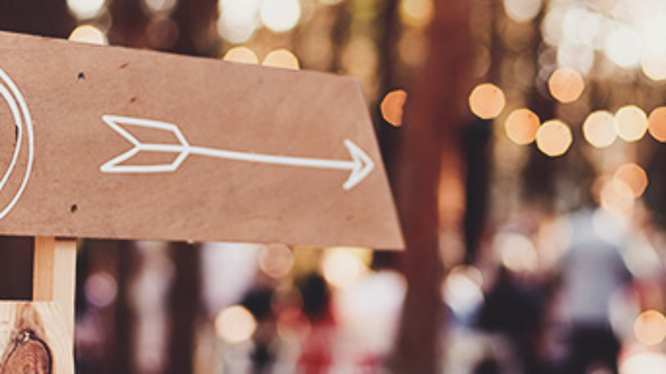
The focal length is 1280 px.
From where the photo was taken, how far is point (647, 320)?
18570 mm

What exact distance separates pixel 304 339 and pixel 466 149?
7.79 feet

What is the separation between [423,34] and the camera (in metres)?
6.82

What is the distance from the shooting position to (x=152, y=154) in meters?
2.37

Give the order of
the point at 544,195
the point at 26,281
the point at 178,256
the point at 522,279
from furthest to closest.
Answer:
the point at 544,195
the point at 522,279
the point at 178,256
the point at 26,281

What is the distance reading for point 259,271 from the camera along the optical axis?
1266cm

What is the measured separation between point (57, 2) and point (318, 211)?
318 cm

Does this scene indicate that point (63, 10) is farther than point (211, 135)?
Yes

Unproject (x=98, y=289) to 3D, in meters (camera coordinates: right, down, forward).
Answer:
(-2.42, 1.05, 13.24)

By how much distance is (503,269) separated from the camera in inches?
410

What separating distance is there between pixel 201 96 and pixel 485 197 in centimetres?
1145

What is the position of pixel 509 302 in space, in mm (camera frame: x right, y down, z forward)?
(1426, 938, 10374)

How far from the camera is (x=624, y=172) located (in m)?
27.1

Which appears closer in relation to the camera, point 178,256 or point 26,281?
point 26,281

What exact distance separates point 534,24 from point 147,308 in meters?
9.25

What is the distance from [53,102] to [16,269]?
304cm

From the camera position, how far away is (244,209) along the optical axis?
8.14ft

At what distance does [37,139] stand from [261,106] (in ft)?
1.55

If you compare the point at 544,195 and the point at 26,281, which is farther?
the point at 544,195

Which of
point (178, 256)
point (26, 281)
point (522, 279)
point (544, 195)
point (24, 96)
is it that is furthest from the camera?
point (544, 195)

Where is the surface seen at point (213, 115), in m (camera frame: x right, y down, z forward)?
(-0.23, -0.14, 2.45)

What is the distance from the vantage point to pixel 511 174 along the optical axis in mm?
34391

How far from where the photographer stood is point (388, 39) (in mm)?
18241
